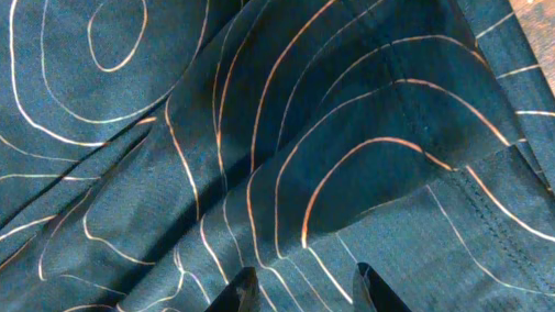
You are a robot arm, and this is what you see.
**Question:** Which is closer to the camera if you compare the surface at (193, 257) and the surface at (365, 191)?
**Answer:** Weighing the surface at (193, 257) against the surface at (365, 191) for camera distance, the nearer is the surface at (365, 191).

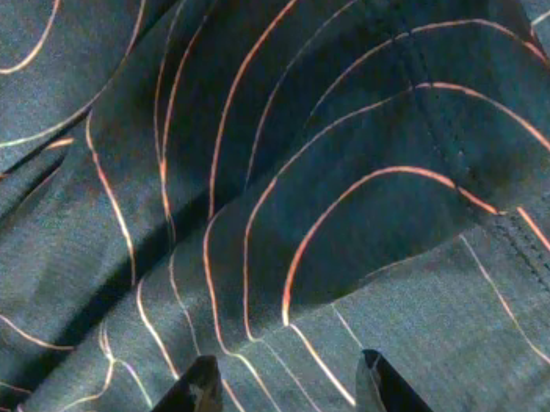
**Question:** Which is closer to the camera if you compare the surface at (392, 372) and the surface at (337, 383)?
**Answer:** Weighing the surface at (392, 372) against the surface at (337, 383) for camera distance, the nearer is the surface at (392, 372).

